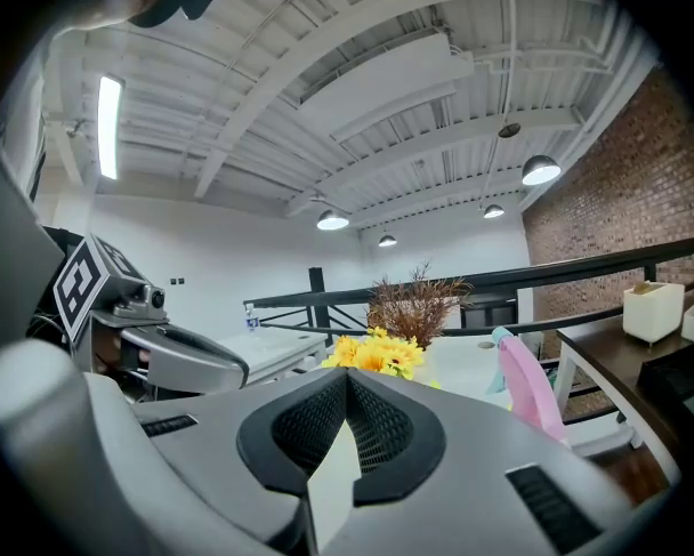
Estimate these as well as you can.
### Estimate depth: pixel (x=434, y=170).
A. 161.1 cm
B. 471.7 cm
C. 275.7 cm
C

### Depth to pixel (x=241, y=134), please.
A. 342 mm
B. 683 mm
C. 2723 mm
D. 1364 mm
D

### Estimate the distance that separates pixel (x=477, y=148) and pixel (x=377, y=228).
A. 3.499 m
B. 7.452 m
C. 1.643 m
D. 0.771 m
A

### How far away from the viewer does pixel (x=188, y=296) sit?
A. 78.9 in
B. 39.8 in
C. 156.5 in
A

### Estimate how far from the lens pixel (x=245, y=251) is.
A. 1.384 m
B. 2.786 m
B

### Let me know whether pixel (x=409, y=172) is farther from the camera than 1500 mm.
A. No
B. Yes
B

